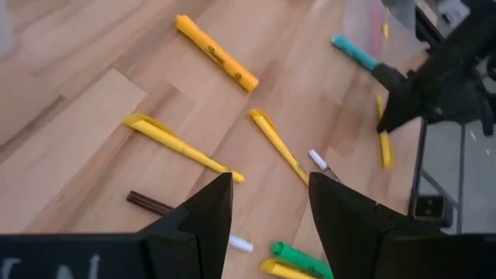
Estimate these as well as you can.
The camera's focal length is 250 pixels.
Which way, left or right in the image, would the green marker located at [287, 254] be shoved if the yellow marker located at [140, 122] were pushed straight into it? right
For the shortest reach from an image edge to the yellow marker located at [140, 122], should the arm enter from the right or left edge? left
Treating the image as a 2D array with row 0 at the bottom, is the yellow marker located at [140, 122] in a lower-numbered row than the green marker located at [287, 254]? no
If a gradient fades the image to black at its top edge, which of the yellow marker located at [140, 122] or the green marker located at [287, 254] would be dimmed more? the yellow marker
